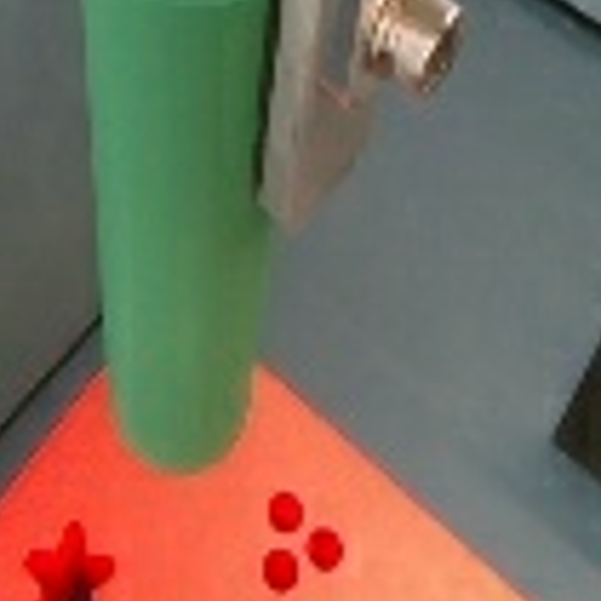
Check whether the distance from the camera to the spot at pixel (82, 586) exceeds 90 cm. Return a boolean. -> false
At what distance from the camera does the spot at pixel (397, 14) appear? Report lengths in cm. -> 11.3 cm
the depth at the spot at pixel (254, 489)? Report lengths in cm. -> 39.5 cm
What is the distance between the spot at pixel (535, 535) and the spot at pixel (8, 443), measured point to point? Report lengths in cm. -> 26.2 cm
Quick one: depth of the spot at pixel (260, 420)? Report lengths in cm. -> 41.0 cm
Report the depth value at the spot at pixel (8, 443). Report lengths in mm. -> 443 mm
